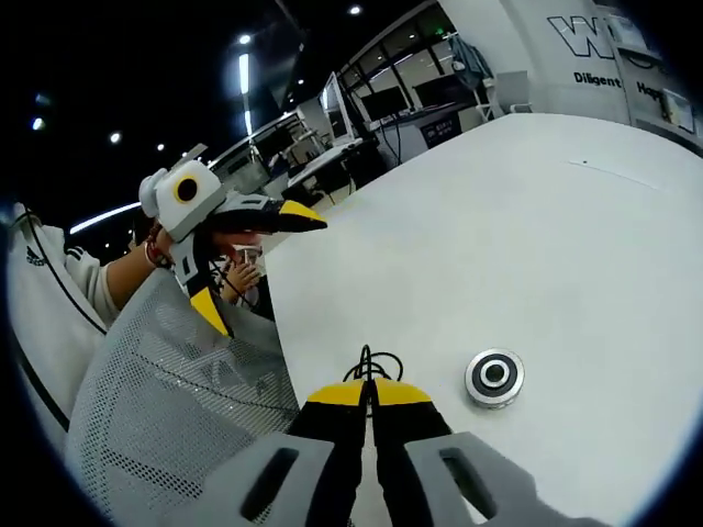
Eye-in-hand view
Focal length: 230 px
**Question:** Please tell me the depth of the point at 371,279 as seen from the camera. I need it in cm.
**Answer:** 29.1

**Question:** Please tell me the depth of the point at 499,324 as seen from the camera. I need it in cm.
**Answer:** 16.4

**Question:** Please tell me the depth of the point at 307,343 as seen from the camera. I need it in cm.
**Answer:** 25.4

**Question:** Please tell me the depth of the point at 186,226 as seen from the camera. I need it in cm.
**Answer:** 18.5

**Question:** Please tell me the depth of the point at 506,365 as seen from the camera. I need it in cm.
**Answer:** 12.0

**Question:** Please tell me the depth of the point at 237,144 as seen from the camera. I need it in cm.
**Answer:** 388.5

